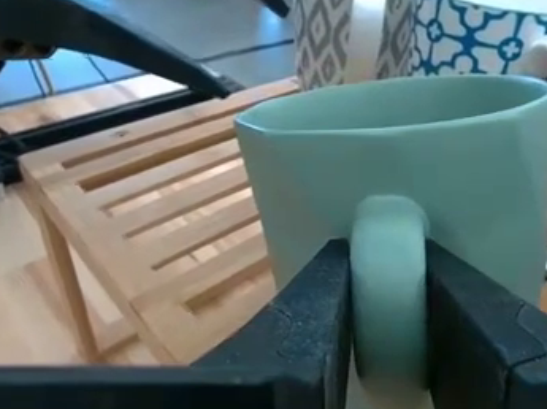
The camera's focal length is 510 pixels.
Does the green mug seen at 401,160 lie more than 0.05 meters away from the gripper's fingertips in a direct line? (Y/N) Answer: N
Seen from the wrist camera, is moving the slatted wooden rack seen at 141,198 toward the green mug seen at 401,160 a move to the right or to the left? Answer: right
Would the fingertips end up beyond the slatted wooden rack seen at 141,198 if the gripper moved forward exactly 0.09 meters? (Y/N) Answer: N
